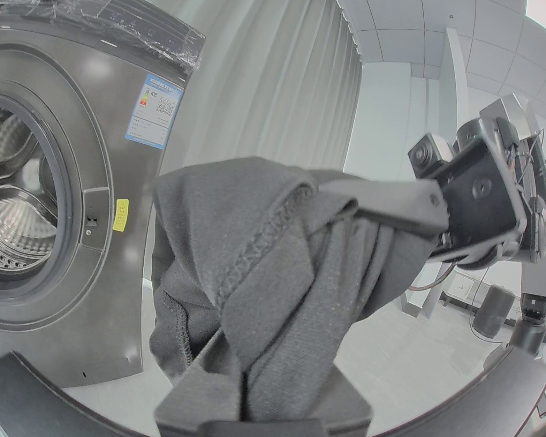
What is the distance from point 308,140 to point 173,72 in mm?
1326

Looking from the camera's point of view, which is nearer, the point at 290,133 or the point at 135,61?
the point at 135,61

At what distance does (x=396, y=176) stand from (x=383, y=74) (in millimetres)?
1483

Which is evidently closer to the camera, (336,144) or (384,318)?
(384,318)

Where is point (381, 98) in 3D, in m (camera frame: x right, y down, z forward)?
(1.473, -1.563, 1.928)

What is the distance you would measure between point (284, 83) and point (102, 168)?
1155mm

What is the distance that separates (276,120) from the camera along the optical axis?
104.9 cm

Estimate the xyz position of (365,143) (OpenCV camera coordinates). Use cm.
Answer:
(120.5, -94.5, 209.7)

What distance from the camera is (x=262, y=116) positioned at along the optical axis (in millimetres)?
951

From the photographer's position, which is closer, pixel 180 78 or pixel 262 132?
pixel 180 78

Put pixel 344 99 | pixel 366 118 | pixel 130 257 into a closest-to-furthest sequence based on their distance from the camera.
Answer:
1. pixel 130 257
2. pixel 344 99
3. pixel 366 118

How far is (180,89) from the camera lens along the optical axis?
9.47 inches

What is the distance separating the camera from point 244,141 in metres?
0.930

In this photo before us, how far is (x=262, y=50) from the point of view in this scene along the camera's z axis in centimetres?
76.1

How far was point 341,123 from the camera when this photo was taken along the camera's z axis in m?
1.810

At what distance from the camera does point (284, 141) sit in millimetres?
1174

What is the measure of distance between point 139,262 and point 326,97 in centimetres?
179.6

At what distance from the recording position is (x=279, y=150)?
1.168 m

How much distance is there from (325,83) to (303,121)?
0.507 meters

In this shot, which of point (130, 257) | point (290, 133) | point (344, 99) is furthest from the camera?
point (344, 99)

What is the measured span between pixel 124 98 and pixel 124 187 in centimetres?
14.0

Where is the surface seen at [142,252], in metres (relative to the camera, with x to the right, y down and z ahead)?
(-0.238, 0.065, 0.283)

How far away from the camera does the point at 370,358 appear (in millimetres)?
682
